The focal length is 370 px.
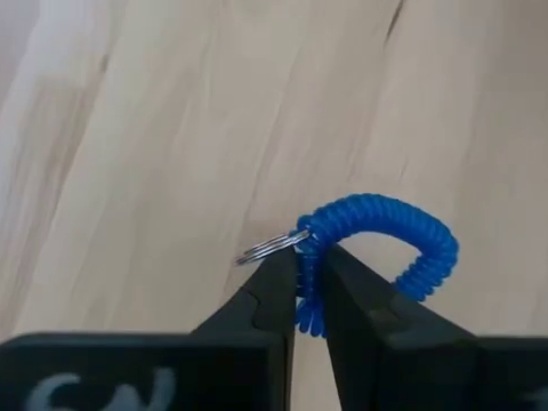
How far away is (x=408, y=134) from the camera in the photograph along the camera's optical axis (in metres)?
0.18

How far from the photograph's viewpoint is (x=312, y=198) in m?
0.18

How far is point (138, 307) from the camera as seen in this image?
7.05 inches

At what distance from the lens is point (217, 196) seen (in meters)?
0.18

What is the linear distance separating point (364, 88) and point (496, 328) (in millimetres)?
131

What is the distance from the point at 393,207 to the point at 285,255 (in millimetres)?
37

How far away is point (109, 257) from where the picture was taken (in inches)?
7.15

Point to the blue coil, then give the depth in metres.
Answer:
(307, 274), 0.103 metres

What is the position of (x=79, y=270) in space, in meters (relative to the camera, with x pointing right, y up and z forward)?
(-0.097, -0.032, 0.182)

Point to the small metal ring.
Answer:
(271, 246)

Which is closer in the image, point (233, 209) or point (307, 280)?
point (307, 280)

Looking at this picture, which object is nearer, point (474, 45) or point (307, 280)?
point (307, 280)

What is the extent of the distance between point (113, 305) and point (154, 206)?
0.05 metres

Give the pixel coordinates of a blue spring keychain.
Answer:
(385, 234)

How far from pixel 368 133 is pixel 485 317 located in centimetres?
10.4

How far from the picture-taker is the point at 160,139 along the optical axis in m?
0.19

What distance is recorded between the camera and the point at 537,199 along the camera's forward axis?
17.8cm

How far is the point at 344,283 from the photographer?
0.08 m

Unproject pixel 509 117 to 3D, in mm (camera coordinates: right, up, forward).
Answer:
(116, 44, 182)
